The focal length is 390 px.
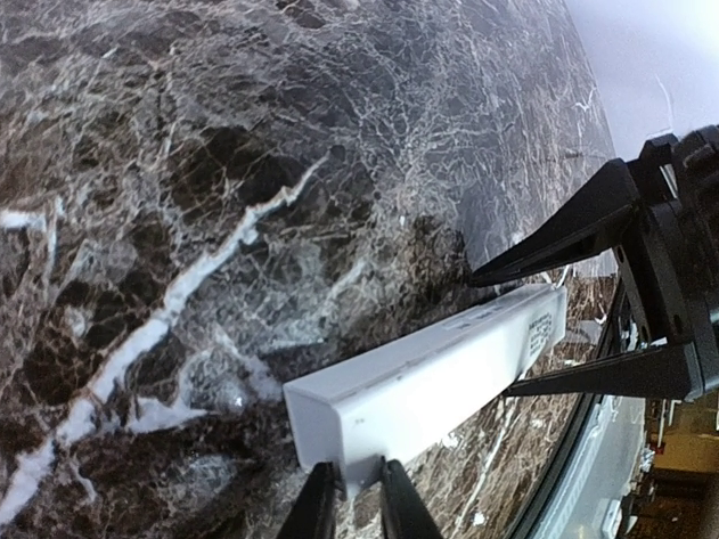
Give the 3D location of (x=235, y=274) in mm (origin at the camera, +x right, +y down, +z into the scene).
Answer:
(-32, 1, 96)

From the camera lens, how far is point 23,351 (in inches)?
2.35

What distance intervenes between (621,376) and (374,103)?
13.4 cm

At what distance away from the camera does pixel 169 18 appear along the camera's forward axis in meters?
0.083

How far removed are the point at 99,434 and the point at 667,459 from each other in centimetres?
523.9

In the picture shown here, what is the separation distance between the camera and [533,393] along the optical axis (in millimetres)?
139

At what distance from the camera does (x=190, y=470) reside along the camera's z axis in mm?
83

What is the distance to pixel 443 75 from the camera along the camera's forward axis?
0.553 feet

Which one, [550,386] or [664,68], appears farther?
[664,68]

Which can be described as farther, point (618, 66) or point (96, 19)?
point (618, 66)

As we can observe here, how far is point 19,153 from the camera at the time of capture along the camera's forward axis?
6.0 centimetres

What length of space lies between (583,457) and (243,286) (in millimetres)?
362

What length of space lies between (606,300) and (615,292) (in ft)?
0.197

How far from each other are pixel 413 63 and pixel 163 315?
140mm

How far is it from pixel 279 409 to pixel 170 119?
8.2 cm

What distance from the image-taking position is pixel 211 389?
0.090 m

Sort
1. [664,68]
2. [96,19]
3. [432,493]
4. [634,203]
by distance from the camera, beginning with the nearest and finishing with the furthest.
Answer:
[96,19]
[634,203]
[432,493]
[664,68]

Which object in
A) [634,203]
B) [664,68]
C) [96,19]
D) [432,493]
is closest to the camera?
[96,19]

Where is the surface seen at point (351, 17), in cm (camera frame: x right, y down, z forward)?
(-0.3, -9.7, 12.9)

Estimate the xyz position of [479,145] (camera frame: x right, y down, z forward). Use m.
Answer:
(0.060, -0.062, 0.184)

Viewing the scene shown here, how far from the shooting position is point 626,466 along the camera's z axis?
0.547 m

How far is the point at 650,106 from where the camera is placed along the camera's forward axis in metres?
0.465

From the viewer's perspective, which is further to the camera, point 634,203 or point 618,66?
point 618,66
